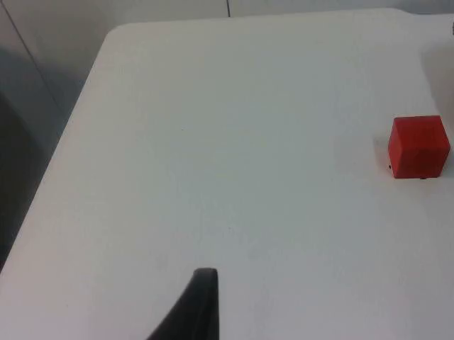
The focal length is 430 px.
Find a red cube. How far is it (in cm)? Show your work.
Pixel: (418, 146)
Edge pixels: (417, 117), (420, 178)
Size in pixels = √((420 − 417)² + (178 − 117)²) = 61 px
Physical size ≈ 6.8 cm
Distance = focal length × physical size ÷ size in pixels = 430 × 6.8 ÷ 61 = 47.9 cm
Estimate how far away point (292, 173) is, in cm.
51.7
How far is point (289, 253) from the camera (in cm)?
44.7
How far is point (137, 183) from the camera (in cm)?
53.2
